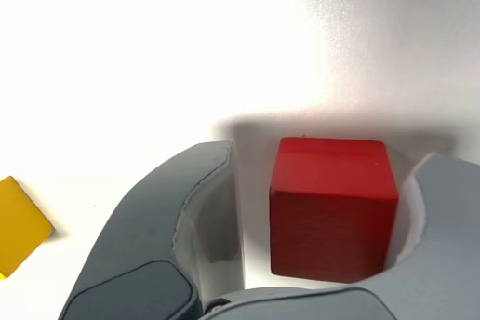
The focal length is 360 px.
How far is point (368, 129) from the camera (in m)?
0.141
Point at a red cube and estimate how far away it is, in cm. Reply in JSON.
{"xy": [332, 189], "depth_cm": 11.2}
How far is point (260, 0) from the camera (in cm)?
12.4
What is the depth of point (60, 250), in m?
0.226
